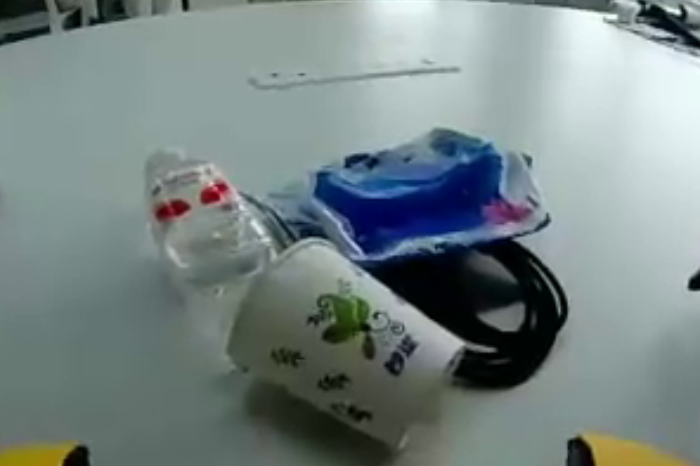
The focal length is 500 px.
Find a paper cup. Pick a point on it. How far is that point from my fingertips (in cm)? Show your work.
Where the fingertips would meet: at (319, 419), depth ≈ 12.4 cm
Paper cup: at (322, 332), depth ≈ 18.8 cm
Ahead = object depth − fingertip depth = 18.8 − 12.4 = 6.4 cm
Right of the fingertips ≈ 0.0 cm
Down from the fingertips ≈ -1.0 cm
Total distance = √(ahead² + right² + down²) = √(6.4² + 0.0² + (-1.0)²) = 6.5 cm
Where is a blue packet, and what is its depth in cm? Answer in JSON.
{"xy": [433, 195], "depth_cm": 29.4}
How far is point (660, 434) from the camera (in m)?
0.20
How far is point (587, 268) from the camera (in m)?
0.31
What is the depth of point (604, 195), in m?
0.39
